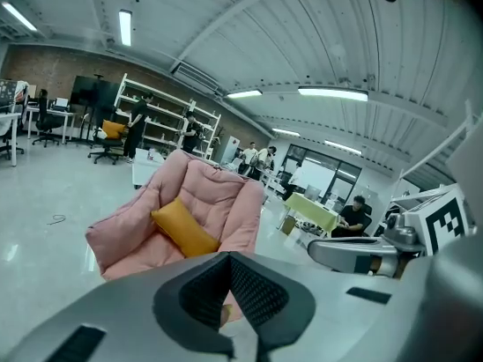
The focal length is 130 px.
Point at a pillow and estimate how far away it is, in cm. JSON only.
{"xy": [182, 227], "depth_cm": 59.8}
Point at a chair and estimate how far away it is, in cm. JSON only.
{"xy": [126, 231], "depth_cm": 43.1}
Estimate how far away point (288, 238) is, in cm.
224.2
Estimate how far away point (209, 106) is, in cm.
422.2
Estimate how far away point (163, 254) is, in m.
0.570
